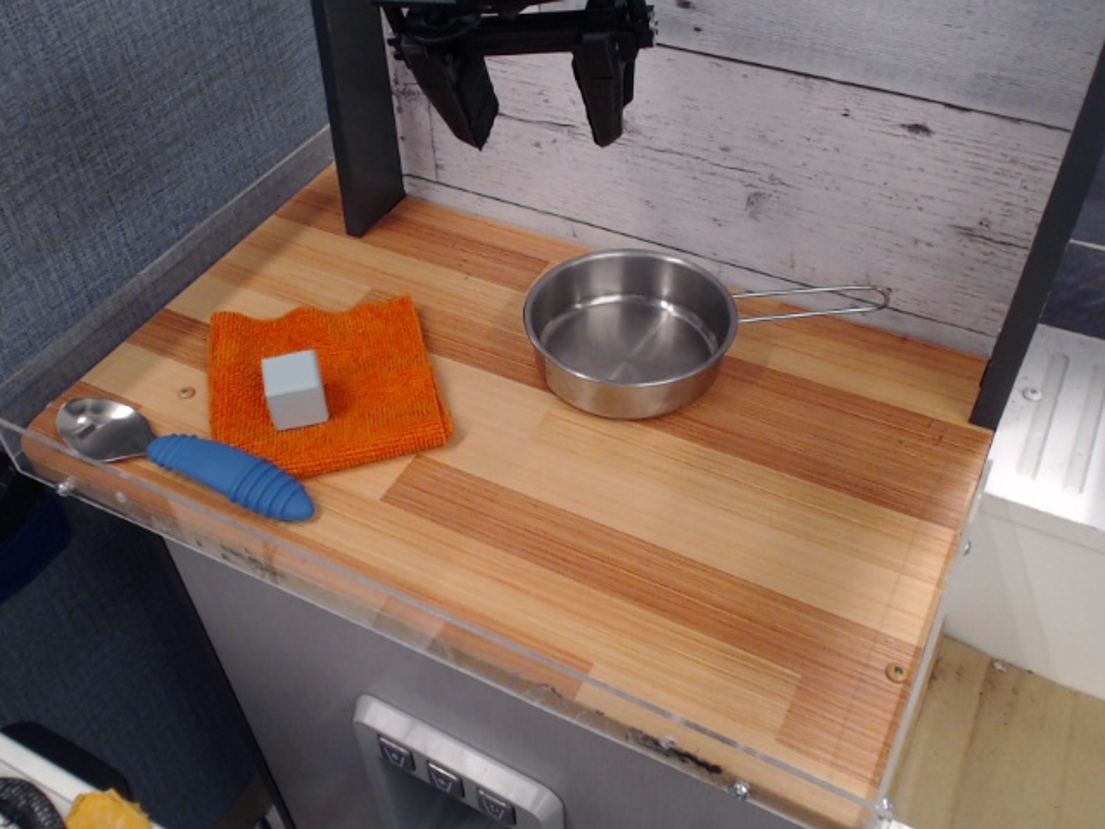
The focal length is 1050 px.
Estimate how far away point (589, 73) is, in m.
0.37
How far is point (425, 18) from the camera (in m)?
0.39
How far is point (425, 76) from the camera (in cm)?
39.3
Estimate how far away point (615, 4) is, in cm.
36.4
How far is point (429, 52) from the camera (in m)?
0.39
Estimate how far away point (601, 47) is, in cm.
36.1
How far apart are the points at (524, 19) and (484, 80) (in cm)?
4.5
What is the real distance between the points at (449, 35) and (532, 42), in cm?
3.3
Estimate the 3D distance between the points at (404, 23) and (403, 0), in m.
0.02
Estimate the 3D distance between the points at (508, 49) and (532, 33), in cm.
1.3
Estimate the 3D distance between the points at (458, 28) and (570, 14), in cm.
4.3
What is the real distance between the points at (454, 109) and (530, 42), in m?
0.04
